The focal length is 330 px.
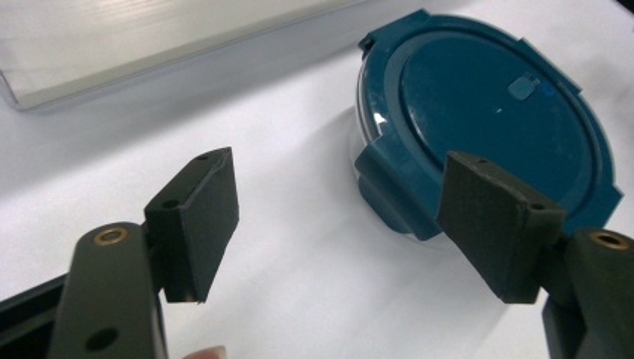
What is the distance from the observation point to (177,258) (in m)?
0.076

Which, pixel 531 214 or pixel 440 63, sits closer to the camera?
pixel 531 214

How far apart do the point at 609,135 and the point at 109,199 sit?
1.365ft

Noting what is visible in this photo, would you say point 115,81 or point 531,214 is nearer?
point 531,214

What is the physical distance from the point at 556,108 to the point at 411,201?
12.0 cm

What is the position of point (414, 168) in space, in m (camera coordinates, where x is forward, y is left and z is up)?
(0.145, -0.044, 0.005)

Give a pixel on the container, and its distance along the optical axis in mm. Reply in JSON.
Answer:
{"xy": [485, 118], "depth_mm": 169}

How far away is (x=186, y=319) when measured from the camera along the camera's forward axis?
156 millimetres

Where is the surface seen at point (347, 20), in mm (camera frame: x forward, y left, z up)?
(282, -26, 139)

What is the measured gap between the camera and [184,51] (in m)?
0.215

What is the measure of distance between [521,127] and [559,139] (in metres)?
0.025

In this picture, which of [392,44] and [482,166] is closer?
[482,166]

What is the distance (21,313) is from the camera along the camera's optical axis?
0.062m

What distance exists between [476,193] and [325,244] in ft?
0.373

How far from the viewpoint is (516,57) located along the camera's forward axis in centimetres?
20.1

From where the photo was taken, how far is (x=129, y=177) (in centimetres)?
17.9

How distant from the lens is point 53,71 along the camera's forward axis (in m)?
0.183

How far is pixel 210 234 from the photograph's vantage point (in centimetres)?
8.6
